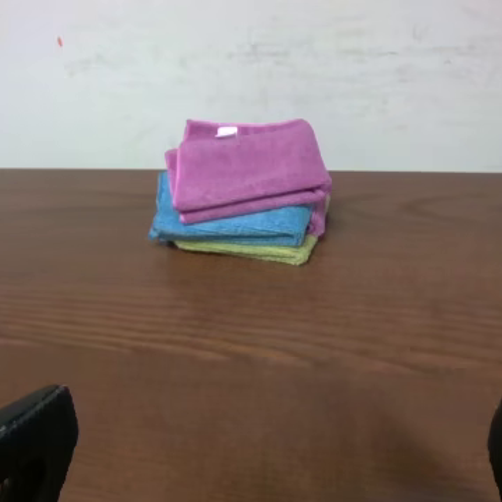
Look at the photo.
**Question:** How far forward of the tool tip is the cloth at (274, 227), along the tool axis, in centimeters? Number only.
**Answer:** 30.7

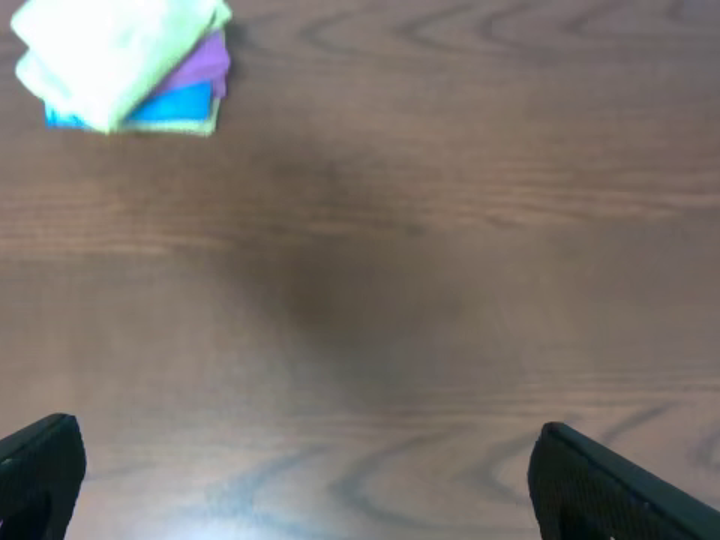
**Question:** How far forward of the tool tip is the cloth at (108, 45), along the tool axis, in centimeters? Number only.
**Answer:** 37.0

